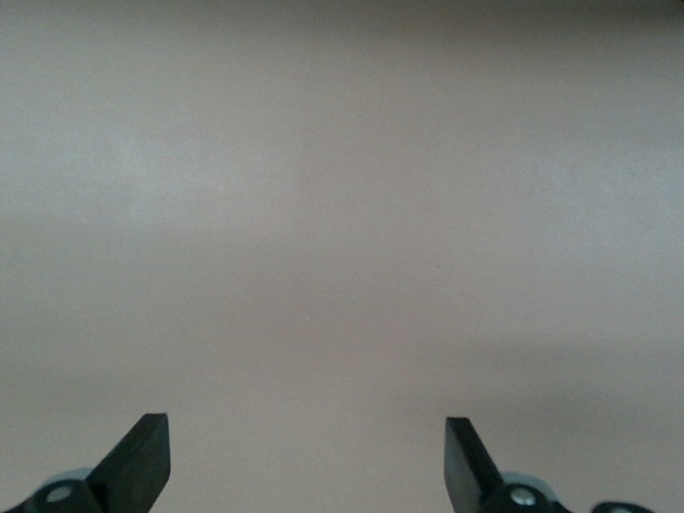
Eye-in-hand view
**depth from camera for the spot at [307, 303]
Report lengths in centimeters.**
53.4

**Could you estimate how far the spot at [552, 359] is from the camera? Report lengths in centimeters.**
53.3

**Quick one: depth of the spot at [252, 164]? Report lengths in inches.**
20.8

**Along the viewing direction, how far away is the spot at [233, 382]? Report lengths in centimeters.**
53.8

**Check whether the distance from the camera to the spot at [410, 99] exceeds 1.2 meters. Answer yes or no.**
no

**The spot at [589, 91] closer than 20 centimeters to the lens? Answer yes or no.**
no

